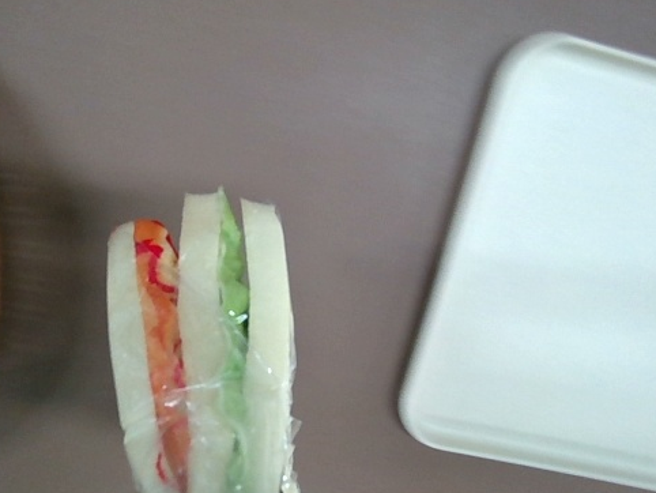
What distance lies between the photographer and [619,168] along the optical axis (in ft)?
1.125

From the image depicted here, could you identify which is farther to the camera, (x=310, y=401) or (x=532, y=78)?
(x=310, y=401)

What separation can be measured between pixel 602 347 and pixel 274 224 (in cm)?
30.4

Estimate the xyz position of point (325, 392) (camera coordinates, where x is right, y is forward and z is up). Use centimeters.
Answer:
(-0.2, 34.9, -9.8)

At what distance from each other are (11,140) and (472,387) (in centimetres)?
32.8

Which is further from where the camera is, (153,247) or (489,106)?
(489,106)

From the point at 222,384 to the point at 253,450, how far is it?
0.017 metres

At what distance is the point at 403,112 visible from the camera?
1.061 ft

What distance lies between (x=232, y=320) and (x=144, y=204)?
0.210 meters

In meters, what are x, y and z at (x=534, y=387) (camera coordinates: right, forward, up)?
(0.139, 0.363, -0.096)

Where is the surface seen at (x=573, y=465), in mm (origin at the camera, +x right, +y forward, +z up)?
(173, 377, -154)

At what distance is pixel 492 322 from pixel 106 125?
27.0cm

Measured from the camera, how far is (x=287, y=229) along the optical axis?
12.90 inches

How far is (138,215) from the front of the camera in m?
0.315

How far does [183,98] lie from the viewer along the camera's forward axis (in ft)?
1.007

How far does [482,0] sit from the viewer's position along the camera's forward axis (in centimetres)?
31.8

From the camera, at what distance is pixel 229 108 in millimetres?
311

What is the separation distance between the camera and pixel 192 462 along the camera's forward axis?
4.53 inches

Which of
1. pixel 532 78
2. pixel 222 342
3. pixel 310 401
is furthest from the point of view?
pixel 310 401

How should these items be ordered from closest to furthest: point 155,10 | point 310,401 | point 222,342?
point 222,342 → point 155,10 → point 310,401

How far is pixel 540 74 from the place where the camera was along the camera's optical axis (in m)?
0.327

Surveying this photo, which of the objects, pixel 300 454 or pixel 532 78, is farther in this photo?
pixel 300 454

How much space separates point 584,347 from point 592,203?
0.097 metres
